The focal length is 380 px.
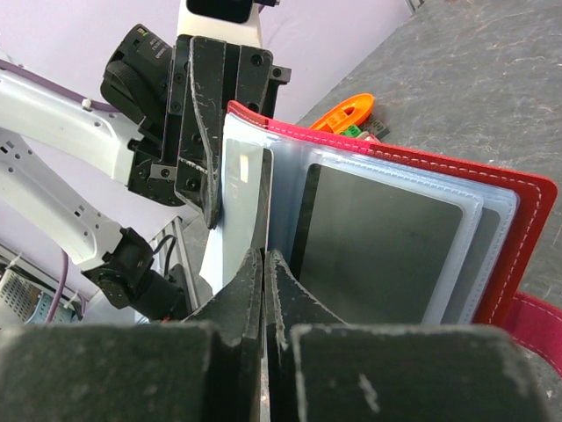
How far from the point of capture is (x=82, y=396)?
0.099 ft

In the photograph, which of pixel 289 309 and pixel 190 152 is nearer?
pixel 289 309

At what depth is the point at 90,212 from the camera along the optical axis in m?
0.48

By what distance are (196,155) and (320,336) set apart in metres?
0.23

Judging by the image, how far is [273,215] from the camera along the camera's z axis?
0.509ft

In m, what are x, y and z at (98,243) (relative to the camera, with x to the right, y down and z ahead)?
(-0.233, 0.042, 0.477)

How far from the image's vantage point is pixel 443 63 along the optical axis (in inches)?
22.87

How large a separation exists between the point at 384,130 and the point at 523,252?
459 millimetres

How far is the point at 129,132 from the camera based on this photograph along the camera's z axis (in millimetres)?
346

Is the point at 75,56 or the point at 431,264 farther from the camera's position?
the point at 75,56

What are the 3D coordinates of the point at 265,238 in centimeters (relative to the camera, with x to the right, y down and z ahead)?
(-0.6, 1.1, 15.4)

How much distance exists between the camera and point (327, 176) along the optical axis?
142 mm

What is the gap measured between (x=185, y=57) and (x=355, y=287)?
0.18m

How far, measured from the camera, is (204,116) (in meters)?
0.22

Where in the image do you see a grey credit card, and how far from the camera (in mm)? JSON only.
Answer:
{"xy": [378, 243], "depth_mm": 135}

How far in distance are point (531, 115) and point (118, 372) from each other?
1.542 ft

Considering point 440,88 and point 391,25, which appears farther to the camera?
point 391,25

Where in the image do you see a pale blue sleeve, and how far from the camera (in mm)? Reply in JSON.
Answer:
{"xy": [236, 220], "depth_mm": 176}

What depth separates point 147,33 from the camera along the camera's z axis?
0.30 meters
